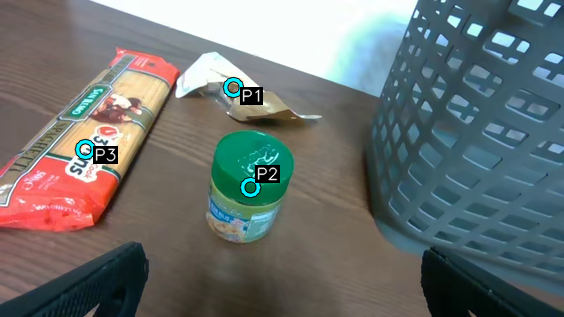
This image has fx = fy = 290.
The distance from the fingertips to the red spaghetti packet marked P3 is twenty-five centimetres.
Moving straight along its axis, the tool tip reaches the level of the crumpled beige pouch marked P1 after thirty-four centimetres.
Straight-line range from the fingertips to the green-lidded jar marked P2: twelve centimetres.
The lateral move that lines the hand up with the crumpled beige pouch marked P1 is seven centimetres to the left.
